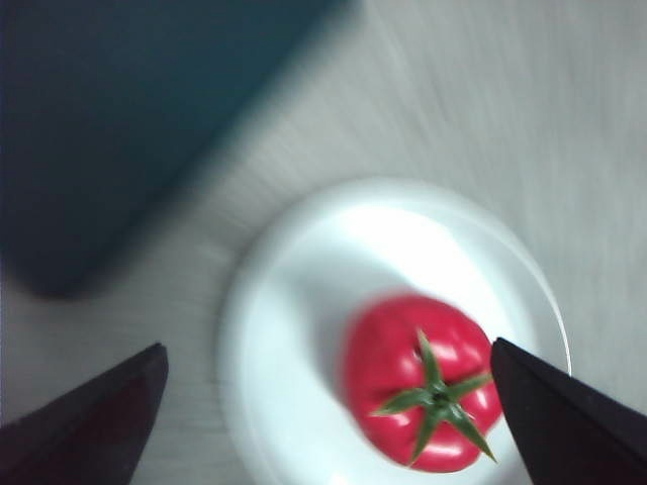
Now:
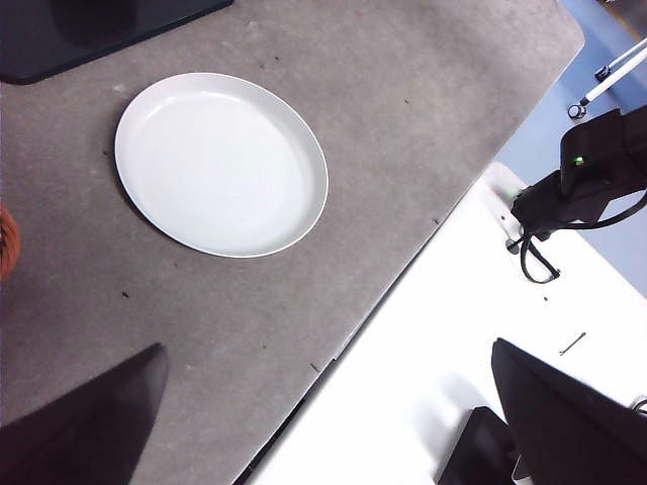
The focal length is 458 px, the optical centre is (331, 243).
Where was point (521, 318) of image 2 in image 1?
out of view
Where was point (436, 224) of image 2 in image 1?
out of view
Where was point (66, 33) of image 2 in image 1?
[131, 186]
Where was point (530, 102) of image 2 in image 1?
out of view
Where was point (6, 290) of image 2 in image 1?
out of view
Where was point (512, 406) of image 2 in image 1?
on the gripper
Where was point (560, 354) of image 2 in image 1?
out of view
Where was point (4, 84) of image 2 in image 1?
[61, 302]
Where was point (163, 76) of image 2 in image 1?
[280, 211]
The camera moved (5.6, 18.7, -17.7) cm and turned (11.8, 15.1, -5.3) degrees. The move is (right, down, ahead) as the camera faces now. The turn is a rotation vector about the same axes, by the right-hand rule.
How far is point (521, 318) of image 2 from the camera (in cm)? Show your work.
Match in image 1: out of view, so can't triangulate
Estimated depth ≈ 50.9 cm
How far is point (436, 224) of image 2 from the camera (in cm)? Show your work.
Match in image 1: out of view, so can't triangulate
Estimated depth ≈ 50.2 cm
